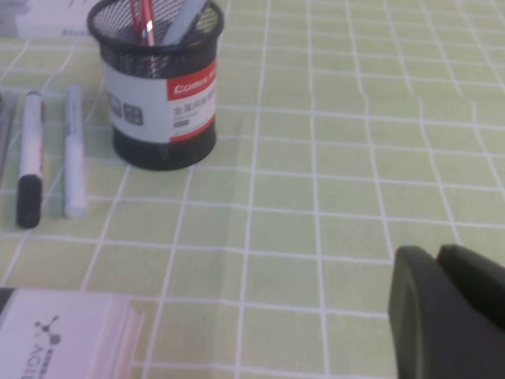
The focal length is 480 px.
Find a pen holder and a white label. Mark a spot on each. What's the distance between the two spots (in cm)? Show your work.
Pen holder: at (160, 86), depth ~ 31.3 cm
White label: at (156, 110), depth ~ 32.6 cm
Gap in the image plane ~ 1.5 cm
Depth gap = 32.6 - 31.3 = 1.3 cm
Total distance = sqrt(gap in the image plane**2 + depth gap**2) = sqrt(1.5**2 + 1.3**2) = 2.0 cm
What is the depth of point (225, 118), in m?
0.413
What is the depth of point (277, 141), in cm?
39.3
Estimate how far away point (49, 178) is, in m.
0.351
